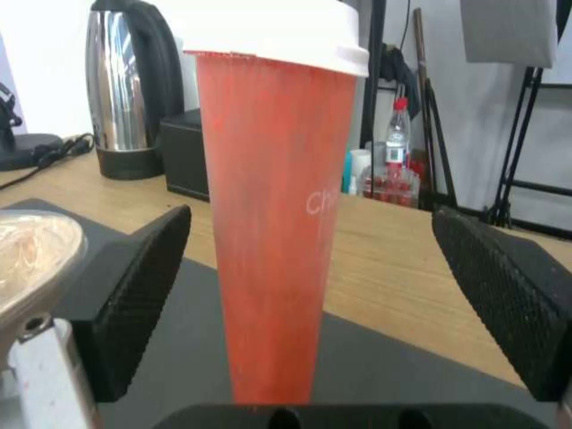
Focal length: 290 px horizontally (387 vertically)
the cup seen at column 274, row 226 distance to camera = 5.4 in
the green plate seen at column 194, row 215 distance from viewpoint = no green plate in view
